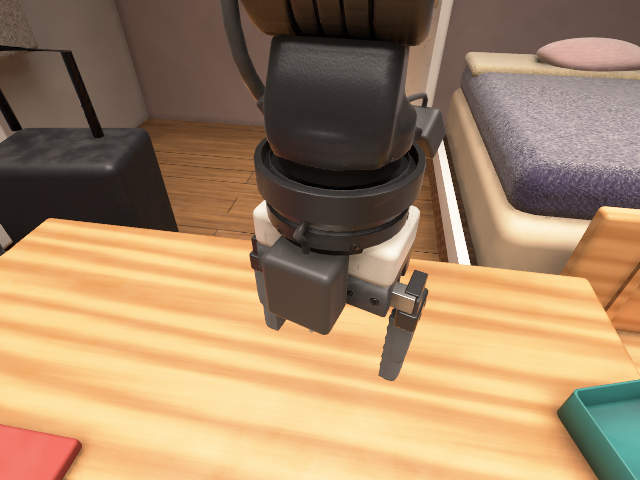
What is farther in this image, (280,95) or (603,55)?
(603,55)

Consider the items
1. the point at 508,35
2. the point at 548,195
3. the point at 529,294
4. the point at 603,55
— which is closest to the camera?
the point at 529,294

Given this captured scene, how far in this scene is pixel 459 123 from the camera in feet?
4.84

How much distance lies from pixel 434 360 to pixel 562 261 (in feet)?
1.97

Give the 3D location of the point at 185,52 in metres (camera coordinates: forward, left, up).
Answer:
(2.241, 0.819, 1.142)

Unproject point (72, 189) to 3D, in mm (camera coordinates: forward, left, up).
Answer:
(925, 622, 127)

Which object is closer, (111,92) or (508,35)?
(508,35)

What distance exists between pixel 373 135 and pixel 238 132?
7.954 feet

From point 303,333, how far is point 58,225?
1.768ft

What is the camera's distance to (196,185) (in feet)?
6.15

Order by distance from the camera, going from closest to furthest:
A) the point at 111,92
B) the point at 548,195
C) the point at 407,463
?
the point at 407,463
the point at 548,195
the point at 111,92

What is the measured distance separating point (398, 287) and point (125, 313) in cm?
50.1

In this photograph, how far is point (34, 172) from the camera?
2.944 ft

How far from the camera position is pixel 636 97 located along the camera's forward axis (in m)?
1.21

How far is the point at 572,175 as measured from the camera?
83.7 centimetres

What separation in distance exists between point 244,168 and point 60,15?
3.677 feet

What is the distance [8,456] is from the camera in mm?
377

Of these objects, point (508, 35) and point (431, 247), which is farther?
point (508, 35)

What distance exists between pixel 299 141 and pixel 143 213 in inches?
41.12

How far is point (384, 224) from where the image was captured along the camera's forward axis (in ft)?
0.47

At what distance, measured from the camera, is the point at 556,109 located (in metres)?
1.12

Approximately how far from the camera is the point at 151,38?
7.288 feet

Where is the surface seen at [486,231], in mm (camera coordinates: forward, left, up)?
(1000, -452, 23)
